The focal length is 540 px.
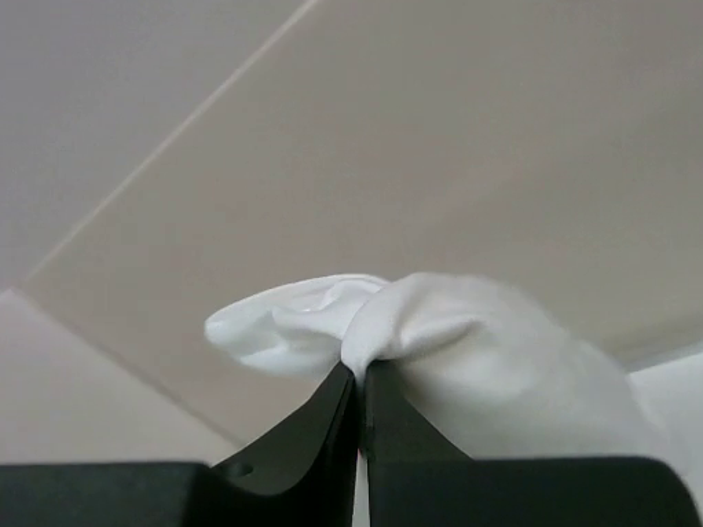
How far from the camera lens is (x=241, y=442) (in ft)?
3.413

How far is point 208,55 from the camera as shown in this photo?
520mm

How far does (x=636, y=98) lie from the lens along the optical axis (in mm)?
454

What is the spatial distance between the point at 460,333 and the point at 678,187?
461 millimetres

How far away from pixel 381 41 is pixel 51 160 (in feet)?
1.384

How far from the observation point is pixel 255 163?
0.586 m

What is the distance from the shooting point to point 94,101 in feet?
1.916

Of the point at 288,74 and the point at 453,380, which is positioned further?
the point at 288,74

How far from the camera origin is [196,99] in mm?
554

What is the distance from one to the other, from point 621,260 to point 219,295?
1.656 ft

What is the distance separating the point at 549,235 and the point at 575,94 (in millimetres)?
156

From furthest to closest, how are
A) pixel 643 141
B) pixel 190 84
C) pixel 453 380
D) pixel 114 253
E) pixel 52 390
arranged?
pixel 52 390 → pixel 114 253 → pixel 190 84 → pixel 643 141 → pixel 453 380

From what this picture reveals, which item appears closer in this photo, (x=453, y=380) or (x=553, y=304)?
(x=453, y=380)

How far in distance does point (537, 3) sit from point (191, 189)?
40.4 cm

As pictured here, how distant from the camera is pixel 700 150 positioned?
470 millimetres

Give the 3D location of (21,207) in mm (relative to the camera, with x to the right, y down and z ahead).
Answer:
(-424, -72, 720)

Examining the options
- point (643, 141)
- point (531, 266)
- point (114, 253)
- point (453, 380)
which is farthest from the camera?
point (114, 253)

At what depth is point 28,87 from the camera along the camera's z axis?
592mm

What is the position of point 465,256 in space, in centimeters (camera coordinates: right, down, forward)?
(13.0, -0.7, 60.8)

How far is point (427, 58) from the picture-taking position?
1.550ft

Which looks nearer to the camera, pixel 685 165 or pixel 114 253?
pixel 685 165

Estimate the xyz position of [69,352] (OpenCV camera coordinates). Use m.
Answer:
(-0.468, 0.149, 0.913)

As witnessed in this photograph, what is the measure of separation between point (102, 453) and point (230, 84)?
0.669 meters
